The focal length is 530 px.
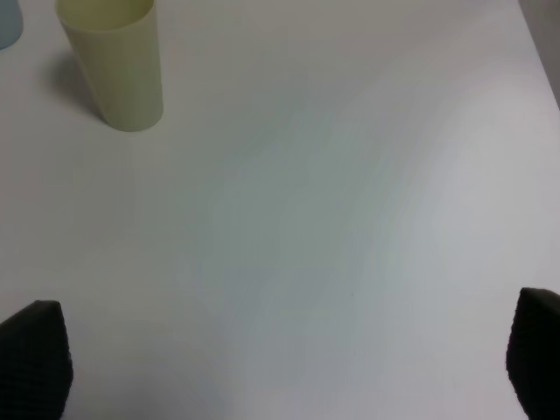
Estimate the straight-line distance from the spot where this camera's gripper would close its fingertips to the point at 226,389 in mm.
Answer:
248

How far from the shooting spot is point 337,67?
22.13 inches

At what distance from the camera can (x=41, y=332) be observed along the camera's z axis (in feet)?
0.342

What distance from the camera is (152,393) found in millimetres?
344

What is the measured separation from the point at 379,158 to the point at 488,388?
0.212 metres

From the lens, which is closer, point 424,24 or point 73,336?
point 73,336

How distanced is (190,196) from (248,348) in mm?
142

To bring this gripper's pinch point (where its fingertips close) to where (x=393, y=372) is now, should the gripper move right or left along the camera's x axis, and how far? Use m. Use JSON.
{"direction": "right", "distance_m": 0.073}

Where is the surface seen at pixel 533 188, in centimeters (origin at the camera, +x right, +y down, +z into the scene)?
(22.4, -2.0, 48.0)

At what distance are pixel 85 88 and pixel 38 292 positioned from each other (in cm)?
21.8

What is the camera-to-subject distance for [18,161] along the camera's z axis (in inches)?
17.75

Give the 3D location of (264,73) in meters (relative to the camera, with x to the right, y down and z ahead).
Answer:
(-0.017, -0.139, 0.543)

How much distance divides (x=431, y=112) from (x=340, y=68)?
10.5 centimetres

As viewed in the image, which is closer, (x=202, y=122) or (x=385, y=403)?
(x=385, y=403)

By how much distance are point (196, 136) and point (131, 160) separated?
6.1 centimetres

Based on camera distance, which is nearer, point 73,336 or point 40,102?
point 73,336

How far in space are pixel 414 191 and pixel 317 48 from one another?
21.1cm

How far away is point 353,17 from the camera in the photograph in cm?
62.4

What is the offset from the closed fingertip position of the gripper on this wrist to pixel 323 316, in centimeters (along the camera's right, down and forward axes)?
(2.7, 4.6, 26.3)

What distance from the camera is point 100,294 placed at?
1.252 feet

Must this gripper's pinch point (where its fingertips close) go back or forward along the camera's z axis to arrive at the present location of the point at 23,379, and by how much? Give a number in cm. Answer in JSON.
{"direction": "back", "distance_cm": 2.4}

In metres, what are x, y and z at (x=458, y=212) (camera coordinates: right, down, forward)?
(0.149, 0.001, 0.453)

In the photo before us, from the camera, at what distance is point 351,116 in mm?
516

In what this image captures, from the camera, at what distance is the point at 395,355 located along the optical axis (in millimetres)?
371

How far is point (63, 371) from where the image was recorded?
0.113 meters
